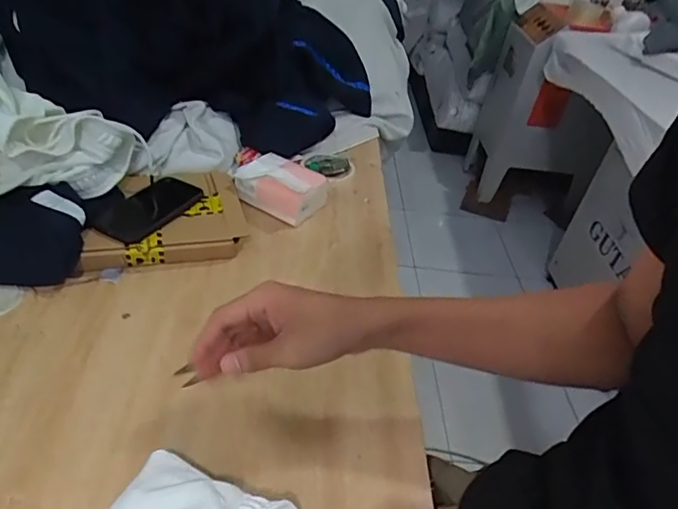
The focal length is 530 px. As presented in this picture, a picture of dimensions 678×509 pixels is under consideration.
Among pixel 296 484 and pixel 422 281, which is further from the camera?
pixel 422 281

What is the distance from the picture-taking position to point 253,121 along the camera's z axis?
99.5 cm

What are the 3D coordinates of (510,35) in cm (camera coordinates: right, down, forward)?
(73.3, -94.0, 232.6)

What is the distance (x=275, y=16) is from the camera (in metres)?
0.91

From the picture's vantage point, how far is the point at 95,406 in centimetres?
52.6

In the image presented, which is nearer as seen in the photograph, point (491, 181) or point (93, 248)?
point (93, 248)

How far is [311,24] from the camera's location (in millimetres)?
1081

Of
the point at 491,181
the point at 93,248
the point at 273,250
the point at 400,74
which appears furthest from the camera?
the point at 491,181

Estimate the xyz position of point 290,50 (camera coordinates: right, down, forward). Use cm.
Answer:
(-8.8, -37.1, 95.6)

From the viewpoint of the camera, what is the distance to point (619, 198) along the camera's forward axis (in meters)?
1.72

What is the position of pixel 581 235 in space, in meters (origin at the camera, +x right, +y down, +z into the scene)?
(0.829, -0.066, 1.872)

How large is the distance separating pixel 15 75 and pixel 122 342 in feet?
1.54

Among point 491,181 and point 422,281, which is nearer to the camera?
point 422,281

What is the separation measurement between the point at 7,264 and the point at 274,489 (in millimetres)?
429

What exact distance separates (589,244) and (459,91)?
125.9 centimetres

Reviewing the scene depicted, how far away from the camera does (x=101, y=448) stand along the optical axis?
1.606ft

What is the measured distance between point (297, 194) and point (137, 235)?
23.4cm

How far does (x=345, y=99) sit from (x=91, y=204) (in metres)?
0.58

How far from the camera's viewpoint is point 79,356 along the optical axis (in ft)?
1.87

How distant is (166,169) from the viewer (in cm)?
80.6

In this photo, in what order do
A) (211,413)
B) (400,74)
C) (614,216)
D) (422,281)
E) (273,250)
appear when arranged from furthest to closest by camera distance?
(422,281) → (614,216) → (400,74) → (273,250) → (211,413)

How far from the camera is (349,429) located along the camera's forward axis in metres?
0.55

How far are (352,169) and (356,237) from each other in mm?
174
